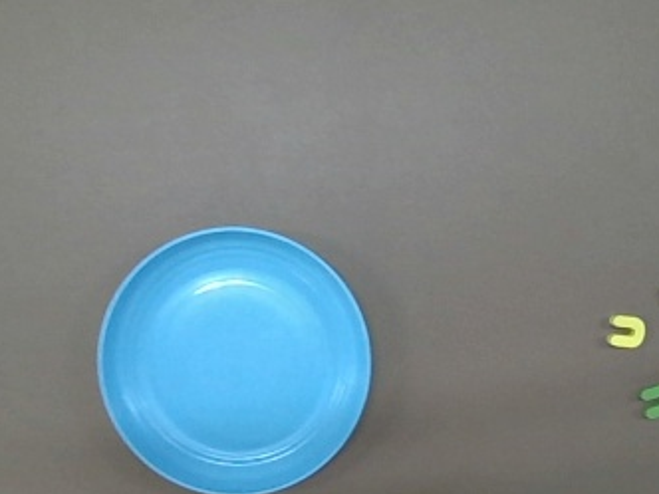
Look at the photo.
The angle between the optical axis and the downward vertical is 2°.
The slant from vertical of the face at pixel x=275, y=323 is 89°.
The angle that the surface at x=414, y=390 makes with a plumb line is 90°.
